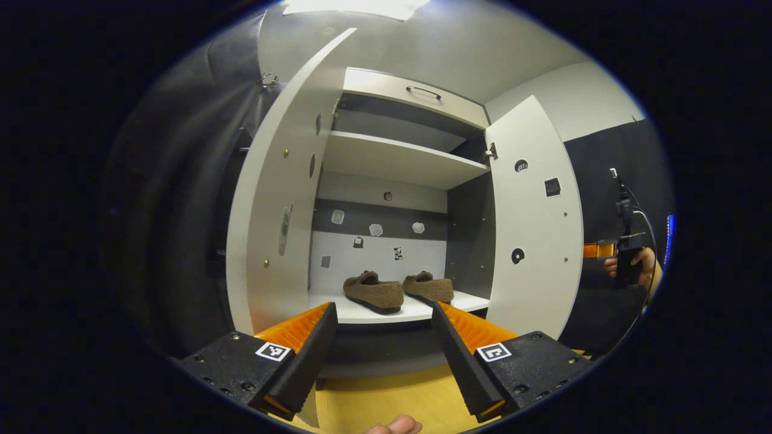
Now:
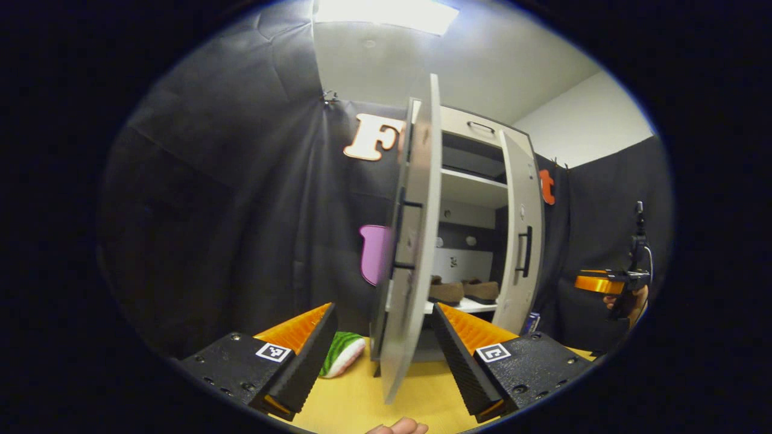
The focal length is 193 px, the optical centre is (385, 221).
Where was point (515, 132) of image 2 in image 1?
[468, 102]
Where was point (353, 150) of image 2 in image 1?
hidden
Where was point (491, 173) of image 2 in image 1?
[444, 146]
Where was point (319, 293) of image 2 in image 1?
hidden
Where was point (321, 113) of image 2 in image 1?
[256, 97]
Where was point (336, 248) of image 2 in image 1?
hidden
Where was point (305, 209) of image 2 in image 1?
[227, 199]
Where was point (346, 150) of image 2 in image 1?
hidden
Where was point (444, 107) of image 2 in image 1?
[377, 73]
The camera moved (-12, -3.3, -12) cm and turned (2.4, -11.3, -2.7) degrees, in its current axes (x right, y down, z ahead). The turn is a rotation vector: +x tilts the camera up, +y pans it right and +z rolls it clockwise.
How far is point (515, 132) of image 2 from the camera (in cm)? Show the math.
In image 1: (468, 102)
Lens distortion: too large to triangulate
Depth by eye ≈ 58.7 cm
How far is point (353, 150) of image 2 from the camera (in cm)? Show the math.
In image 1: hidden, so can't triangulate
Depth by eye ≈ 83.8 cm
